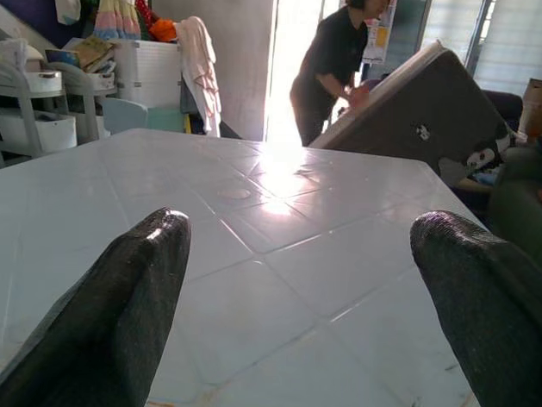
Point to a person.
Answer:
(337,65)

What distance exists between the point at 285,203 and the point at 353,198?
0.402 feet

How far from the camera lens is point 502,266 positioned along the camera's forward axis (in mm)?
69

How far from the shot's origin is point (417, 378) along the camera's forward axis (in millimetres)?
243

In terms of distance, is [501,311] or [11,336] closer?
[501,311]

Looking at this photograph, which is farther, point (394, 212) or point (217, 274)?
point (394, 212)

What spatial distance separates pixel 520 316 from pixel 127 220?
431 millimetres

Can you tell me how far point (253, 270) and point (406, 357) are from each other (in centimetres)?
15.6

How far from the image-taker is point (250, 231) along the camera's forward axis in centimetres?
43.2

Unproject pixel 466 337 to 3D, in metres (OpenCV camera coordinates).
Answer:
(0.044, 0.030, 0.080)

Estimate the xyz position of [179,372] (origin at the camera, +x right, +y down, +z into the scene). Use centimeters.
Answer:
(-6.0, 11.1, 23.2)

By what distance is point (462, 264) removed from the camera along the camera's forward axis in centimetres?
7.9

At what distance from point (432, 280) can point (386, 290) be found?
0.261 metres

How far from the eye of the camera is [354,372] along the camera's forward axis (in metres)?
0.244

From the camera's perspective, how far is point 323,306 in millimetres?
307

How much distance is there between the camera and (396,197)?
0.591 meters

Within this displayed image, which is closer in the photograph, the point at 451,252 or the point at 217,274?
the point at 451,252

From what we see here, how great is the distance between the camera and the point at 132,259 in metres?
0.070
